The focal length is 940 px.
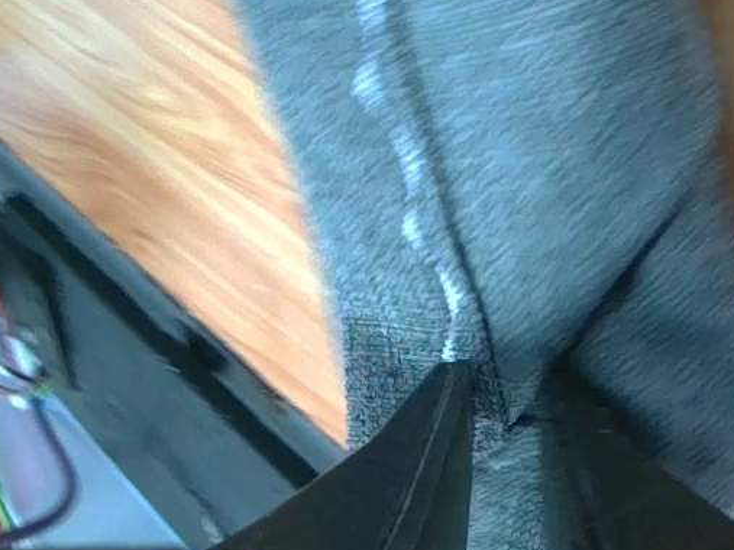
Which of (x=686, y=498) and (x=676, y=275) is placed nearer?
(x=686, y=498)

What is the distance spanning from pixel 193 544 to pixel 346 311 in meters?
0.300

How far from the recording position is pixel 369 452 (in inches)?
4.17

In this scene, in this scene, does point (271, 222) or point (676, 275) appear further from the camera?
point (271, 222)

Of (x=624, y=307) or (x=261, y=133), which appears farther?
(x=261, y=133)

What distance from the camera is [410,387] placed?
147 mm

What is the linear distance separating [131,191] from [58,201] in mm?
93

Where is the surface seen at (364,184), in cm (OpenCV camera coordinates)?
(0.0, -1.4, 14.5)

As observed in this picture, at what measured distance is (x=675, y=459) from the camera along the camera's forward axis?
0.408 feet

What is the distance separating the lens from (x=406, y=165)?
137 mm

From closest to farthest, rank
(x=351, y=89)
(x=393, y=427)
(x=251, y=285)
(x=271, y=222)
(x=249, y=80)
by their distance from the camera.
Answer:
(x=393, y=427), (x=351, y=89), (x=249, y=80), (x=271, y=222), (x=251, y=285)

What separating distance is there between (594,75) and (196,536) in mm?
349

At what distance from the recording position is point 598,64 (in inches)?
4.34

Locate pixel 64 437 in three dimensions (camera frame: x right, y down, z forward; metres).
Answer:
(-0.162, 0.089, 0.540)

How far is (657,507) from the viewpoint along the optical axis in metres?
0.085

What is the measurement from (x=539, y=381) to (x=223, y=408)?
0.702 ft

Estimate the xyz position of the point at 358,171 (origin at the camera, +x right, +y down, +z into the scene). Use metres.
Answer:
(-0.001, -0.016, 0.145)

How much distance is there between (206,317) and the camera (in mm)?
301

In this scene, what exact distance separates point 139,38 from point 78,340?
20.7 centimetres

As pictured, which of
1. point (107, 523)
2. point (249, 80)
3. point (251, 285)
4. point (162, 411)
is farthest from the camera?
point (107, 523)

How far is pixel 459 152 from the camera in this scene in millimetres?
128

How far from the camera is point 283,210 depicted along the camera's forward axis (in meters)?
0.226

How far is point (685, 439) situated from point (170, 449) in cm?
29.7
